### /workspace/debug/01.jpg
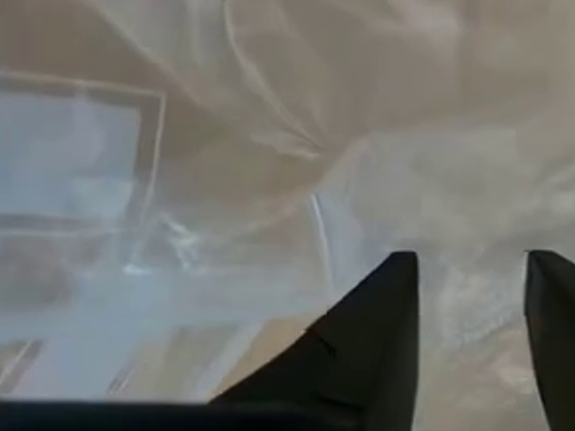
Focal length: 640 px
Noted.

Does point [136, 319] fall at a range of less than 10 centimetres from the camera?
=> No.
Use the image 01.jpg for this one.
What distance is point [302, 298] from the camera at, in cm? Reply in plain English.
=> Roughly 14.1 centimetres.
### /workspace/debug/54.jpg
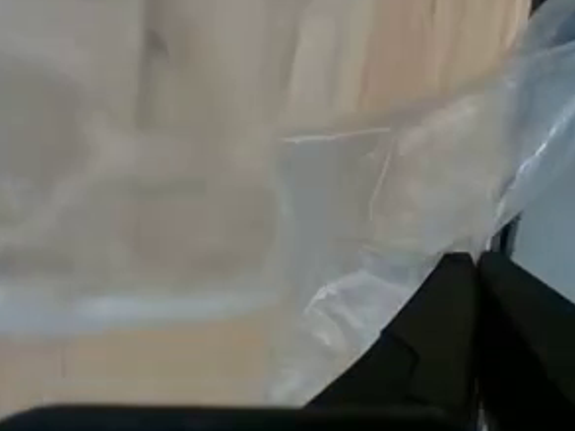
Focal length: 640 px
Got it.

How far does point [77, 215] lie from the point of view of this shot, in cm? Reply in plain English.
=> 18.5 centimetres.
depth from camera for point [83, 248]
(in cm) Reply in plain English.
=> Depth: 18.9 centimetres.
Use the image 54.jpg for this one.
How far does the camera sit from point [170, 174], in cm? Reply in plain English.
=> The depth is 19.5 centimetres.
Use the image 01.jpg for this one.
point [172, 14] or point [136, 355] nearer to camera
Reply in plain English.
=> That would be point [172, 14].
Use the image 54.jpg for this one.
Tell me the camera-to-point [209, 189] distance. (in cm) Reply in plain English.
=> Roughly 20.6 centimetres from the viewpoint.
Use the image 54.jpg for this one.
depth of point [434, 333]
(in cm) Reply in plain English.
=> I'd estimate 7.2 centimetres.
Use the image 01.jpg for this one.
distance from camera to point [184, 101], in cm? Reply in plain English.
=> Roughly 12.1 centimetres from the viewpoint.
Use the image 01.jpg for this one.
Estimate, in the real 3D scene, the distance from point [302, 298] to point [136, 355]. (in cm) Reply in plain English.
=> The distance is about 3.6 centimetres.
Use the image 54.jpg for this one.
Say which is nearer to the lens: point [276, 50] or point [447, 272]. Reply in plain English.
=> Point [447, 272], I think.
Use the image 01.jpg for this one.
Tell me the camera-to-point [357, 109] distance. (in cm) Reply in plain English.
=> 12.8 centimetres, roughly.
